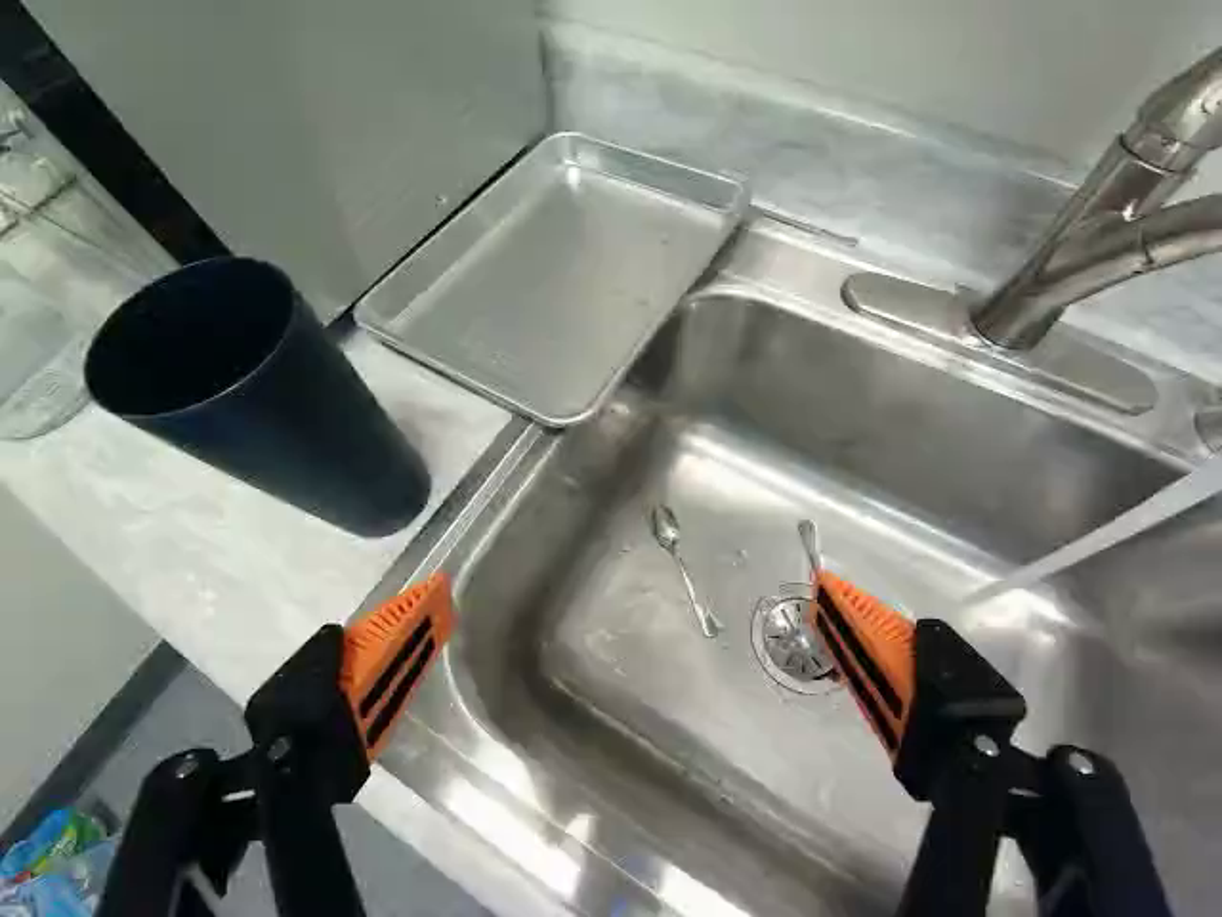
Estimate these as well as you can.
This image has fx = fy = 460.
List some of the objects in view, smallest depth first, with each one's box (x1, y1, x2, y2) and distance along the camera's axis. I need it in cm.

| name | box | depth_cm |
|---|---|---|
| black cup | [84, 258, 430, 537] | 23.6 |
| metal baking tray | [355, 134, 748, 426] | 41.8 |
| stainless steel sink | [382, 225, 1222, 917] | 45.7 |
| sink drain strainer | [750, 596, 836, 695] | 49.5 |
| metal spoon | [651, 504, 724, 638] | 53.2 |
| metal spoon | [798, 520, 821, 585] | 54.1 |

